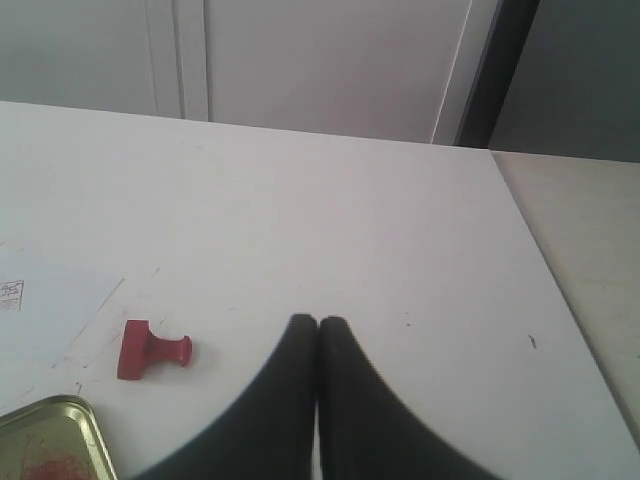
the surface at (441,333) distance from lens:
45.4cm
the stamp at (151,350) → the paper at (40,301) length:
12.6cm
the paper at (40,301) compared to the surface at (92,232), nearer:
the paper at (40,301)
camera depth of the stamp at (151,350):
39.6cm
